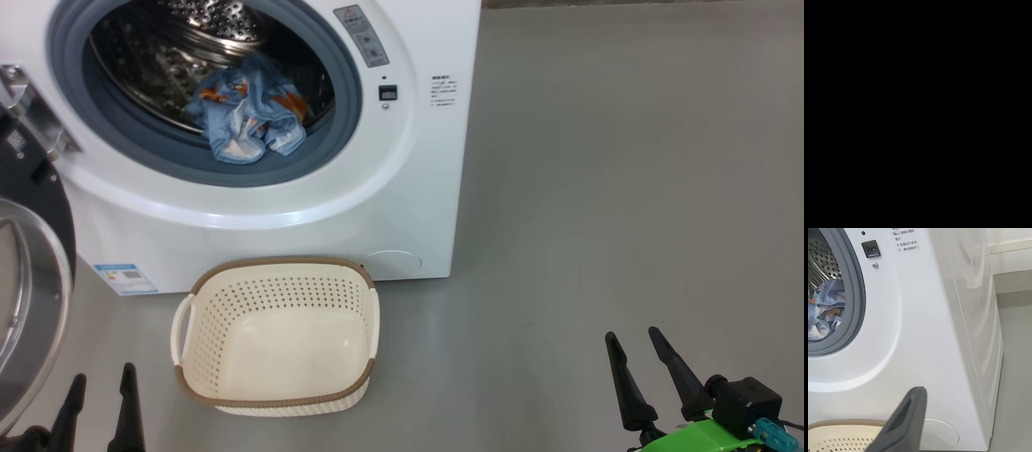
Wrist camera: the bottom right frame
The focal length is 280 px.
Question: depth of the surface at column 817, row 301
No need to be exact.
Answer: I'd estimate 21 in.

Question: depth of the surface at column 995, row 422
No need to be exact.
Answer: I'd estimate 24 in.

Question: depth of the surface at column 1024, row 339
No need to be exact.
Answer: I'd estimate 34 in.

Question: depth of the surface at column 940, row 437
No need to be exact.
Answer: I'd estimate 22 in.

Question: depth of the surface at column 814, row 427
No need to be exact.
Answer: I'd estimate 25 in.

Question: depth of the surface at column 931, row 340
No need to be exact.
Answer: I'd estimate 17 in.

